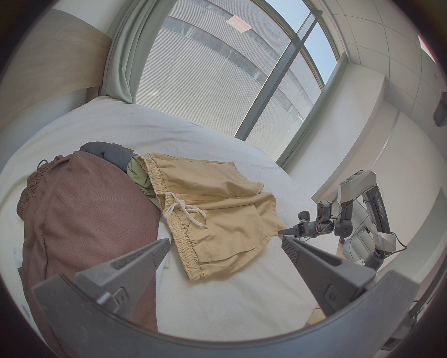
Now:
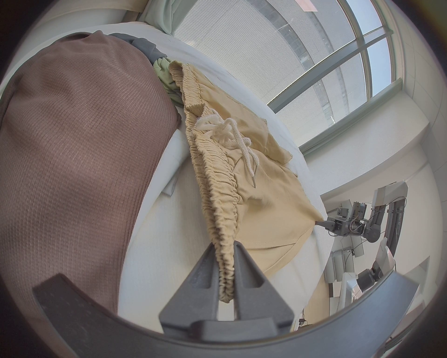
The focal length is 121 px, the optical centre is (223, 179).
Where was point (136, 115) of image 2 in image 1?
[134, 232]
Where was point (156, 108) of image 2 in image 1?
[142, 217]
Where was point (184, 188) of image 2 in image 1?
[176, 260]
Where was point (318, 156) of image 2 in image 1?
[297, 160]
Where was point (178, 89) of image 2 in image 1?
[150, 184]
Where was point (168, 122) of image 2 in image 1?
[153, 223]
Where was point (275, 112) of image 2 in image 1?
[245, 137]
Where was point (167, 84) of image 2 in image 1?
[142, 185]
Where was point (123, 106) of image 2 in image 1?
[125, 231]
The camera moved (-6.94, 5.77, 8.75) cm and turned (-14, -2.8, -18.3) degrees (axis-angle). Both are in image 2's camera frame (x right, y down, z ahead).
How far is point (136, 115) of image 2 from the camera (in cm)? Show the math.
In image 1: (134, 232)
Lens distortion: too large to triangulate
Depth by eye ≈ 9.1 cm
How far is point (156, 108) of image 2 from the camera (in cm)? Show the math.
In image 1: (142, 217)
Lens distortion: too large to triangulate
Depth by eye ≈ 12.0 cm
